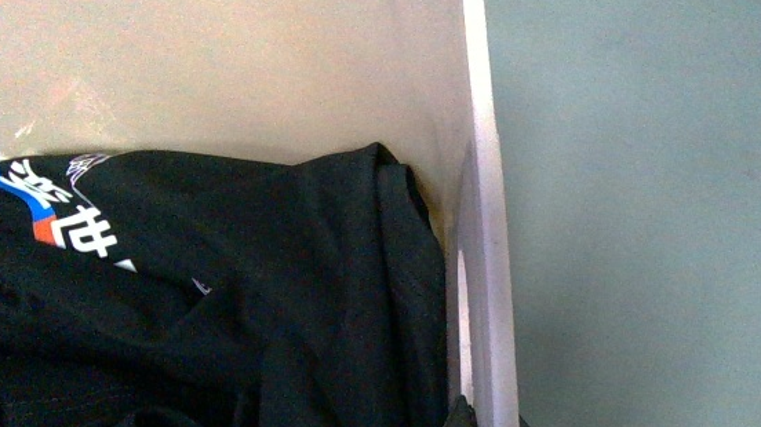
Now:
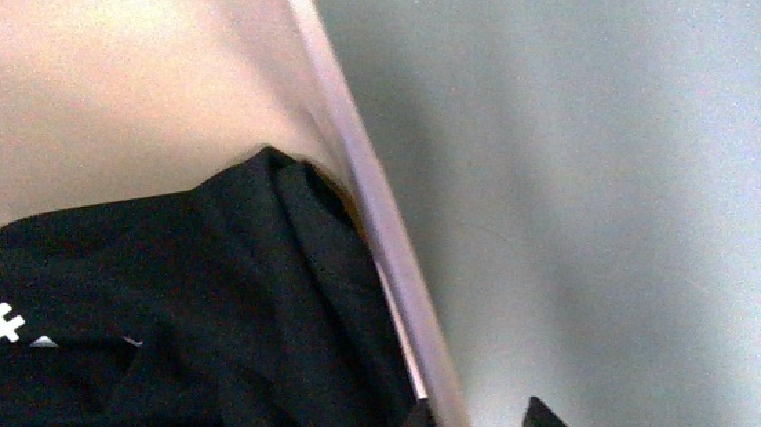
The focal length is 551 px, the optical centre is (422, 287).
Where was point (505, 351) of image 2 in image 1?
out of view
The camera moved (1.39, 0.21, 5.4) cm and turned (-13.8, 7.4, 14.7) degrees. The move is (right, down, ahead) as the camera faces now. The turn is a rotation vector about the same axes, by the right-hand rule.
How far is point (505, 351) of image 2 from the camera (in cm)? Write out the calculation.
In image 1: out of view, so can't triangulate
Estimated depth ≈ 28.7 cm
